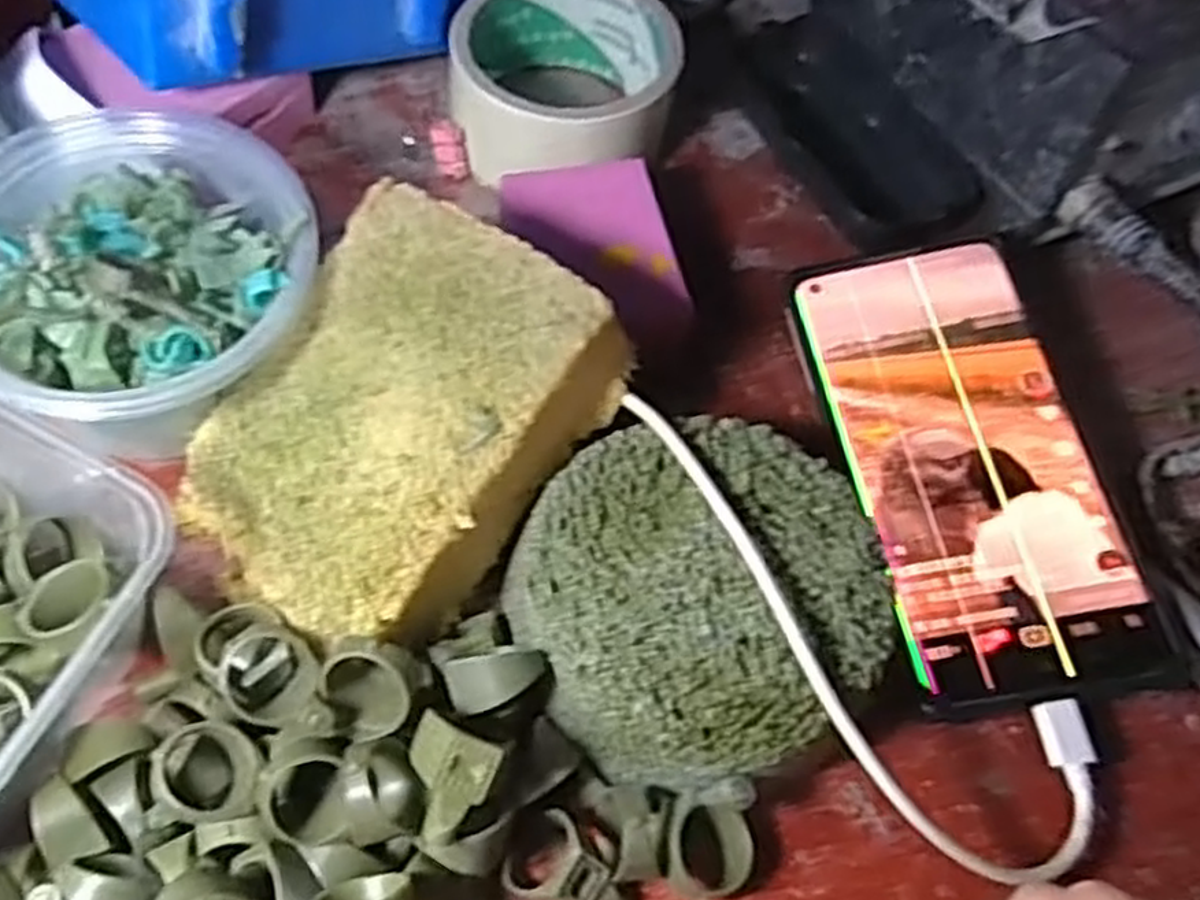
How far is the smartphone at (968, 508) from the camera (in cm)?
32.1
